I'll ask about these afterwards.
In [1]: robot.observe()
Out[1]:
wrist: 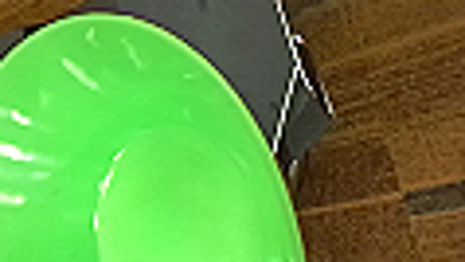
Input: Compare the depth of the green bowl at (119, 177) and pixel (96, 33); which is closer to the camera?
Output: Pixel (96, 33)
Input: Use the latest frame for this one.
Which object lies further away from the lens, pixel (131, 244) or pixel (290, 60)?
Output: Pixel (290, 60)
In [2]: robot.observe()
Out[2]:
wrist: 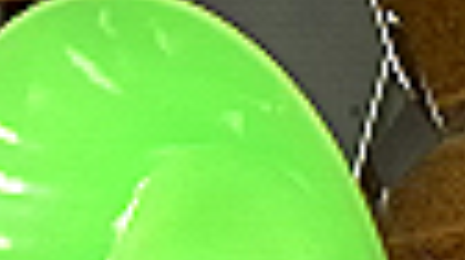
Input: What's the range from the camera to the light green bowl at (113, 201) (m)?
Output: 0.191 meters
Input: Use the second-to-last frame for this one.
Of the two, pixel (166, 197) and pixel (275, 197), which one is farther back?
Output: Pixel (166, 197)
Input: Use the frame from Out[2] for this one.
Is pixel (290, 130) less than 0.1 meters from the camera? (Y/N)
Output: N
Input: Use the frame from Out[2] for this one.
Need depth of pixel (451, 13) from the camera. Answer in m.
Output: 0.666 meters
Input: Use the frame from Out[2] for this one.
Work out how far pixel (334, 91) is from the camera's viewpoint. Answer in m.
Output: 0.453 meters
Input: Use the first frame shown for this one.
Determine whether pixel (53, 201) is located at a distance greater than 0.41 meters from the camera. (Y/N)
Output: N
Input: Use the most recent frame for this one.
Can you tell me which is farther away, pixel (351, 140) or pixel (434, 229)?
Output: Pixel (434, 229)
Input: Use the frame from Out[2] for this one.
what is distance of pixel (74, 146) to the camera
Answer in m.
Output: 0.187 meters
